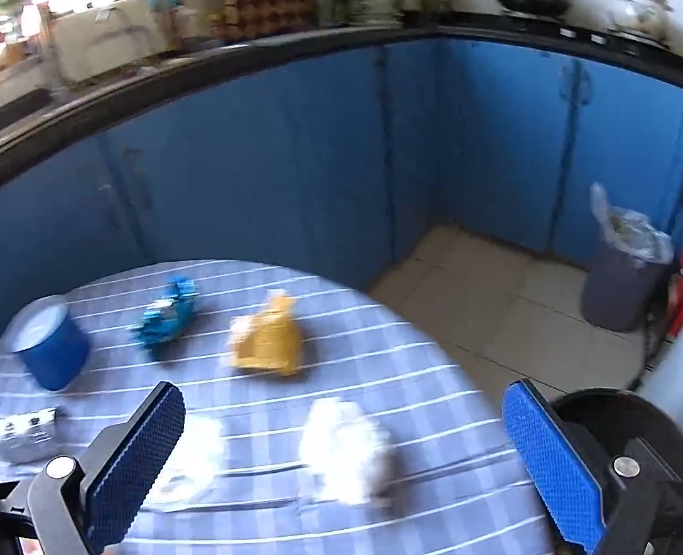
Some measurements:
Determine the distance from the spot at pixel (603, 181) to the blue tin seen at (53, 339). In centimetres, please. Reply in plain English.
Answer:
Taking depth into account, the spot at pixel (603, 181) and the blue tin seen at (53, 339) are 136.2 cm apart.
Estimate how far the round table seen at (282, 537) lies from the blue wrapper seen at (166, 314) in the physical scene. In centimetres, please. Reply in plain English.
Answer:
Going straight from the blue wrapper seen at (166, 314) to the round table seen at (282, 537) covers 20.6 cm.
Which of the crumpled white tissue seen at (344, 449) and the blue tin seen at (53, 339) is the camera farther from? Reply in plain English.
Answer:
Between the crumpled white tissue seen at (344, 449) and the blue tin seen at (53, 339), the object deeper in the scene is the blue tin.
I need the actual distance from the yellow wrapper seen at (269, 343) to the spot at pixel (163, 318), not the on-screen one. In centimetres, please. Reply in plain English.
Answer:
As the crow flies, the yellow wrapper seen at (269, 343) to the spot at pixel (163, 318) is 10.6 cm.
Compared with the round table seen at (282, 537), is the yellow wrapper seen at (269, 343) closer to the camera? True or false?
Answer:
false
The blue wrapper seen at (166, 314) is how far from the camera (centimetres)? Reply in plain English.
Answer:
Relative to the camera, the blue wrapper seen at (166, 314) sits at a depth of 30.8 cm.
What's the front-to-back distance from the spot at pixel (163, 318) to the spot at pixel (371, 222), relative to the camera (centimetres)? Reply in plain English.
Answer:
How much farther the spot at pixel (371, 222) is than the spot at pixel (163, 318) from the camera: 81.1 cm.
